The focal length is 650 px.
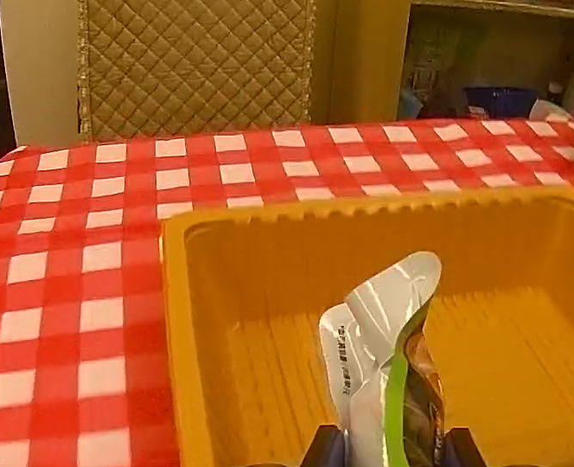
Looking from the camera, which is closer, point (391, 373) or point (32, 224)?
point (391, 373)

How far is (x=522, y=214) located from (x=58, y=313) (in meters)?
0.305

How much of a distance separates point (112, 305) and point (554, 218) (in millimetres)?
293

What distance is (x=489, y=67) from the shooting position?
1.442 meters

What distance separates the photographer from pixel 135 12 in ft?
3.458

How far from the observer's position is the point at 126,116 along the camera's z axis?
1135 mm

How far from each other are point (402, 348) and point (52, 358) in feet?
0.895

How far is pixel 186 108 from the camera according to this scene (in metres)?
1.154

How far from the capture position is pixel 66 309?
39.4 cm

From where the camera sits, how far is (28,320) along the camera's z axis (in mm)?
385

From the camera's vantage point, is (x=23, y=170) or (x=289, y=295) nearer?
(x=289, y=295)

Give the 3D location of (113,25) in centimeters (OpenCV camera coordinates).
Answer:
(-30.8, -35.9, 105.3)

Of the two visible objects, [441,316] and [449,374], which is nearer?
[449,374]

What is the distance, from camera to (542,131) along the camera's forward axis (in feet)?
2.106

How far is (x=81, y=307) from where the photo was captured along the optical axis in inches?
15.58

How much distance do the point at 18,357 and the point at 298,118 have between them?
2.976ft

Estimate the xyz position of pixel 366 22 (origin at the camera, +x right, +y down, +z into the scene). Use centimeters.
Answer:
(13.7, -39.4, 115.4)

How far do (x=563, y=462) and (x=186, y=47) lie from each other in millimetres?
1020

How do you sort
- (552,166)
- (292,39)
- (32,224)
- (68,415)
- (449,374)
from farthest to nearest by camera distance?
1. (292,39)
2. (552,166)
3. (32,224)
4. (449,374)
5. (68,415)

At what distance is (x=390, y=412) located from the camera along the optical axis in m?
0.134

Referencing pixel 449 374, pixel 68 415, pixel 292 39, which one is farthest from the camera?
pixel 292 39

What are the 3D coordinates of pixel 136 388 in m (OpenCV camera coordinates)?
(-0.084, 0.083, 0.339)

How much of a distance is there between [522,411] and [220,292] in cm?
18.5
